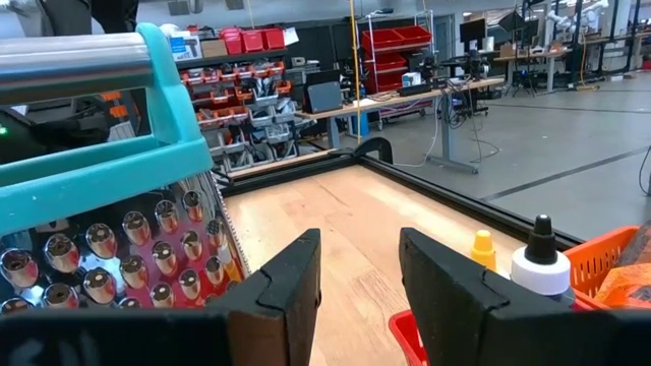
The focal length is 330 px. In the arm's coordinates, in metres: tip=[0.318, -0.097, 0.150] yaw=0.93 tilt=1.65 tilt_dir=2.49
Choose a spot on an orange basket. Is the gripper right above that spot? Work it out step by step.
Orange basket: pixel (593, 257)
Spot straight below the gripper: below the image
Error right in the image ≈ 0.178 m
Error up in the image ≈ 0.124 m
Image right, in the arm's axes = (cos(yaw), sin(yaw)) = (cos(0.93), sin(0.93)) = (0.598, 0.802)
Image up, in the arm's axes = (-sin(yaw), cos(yaw)) = (-0.802, 0.598)
Move = error right · image right + error up · image up = 0.178 · (0.598, 0.802) + 0.124 · (-0.802, 0.598) = (0.007, 0.217) m
New position = tip + move = (0.318, -0.097) + (0.007, 0.217) = (0.325, 0.120) m
Length of the move = √(0.007² + 0.217²) = 0.217 m
Lined up (within 0.02 m)? 0.217 ≥ 0.02, so no
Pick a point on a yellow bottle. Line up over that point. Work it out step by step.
Yellow bottle: pixel (484, 248)
Spot straight below the gripper: below the image
Error right in the image ≈ 0.064 m
Error up in the image ≈ 0.049 m
Image right, in the arm's axes = (cos(yaw), sin(yaw)) = (cos(0.93), sin(0.93)) = (0.598, 0.802)
Image up, in the arm's axes = (-sin(yaw), cos(yaw)) = (-0.802, 0.598)
Move = error right · image right + error up · image up = 0.064 · (0.598, 0.802) + 0.049 · (-0.802, 0.598) = (-0.001, 0.081) m
New position = tip + move = (0.318, -0.097) + (-0.001, 0.081) = (0.317, -0.016) m
Length of the move = √((-0.001)² + 0.081²) = 0.081 m
Already lined up (within 0.02 m)? 0.081 ≥ 0.02, so no
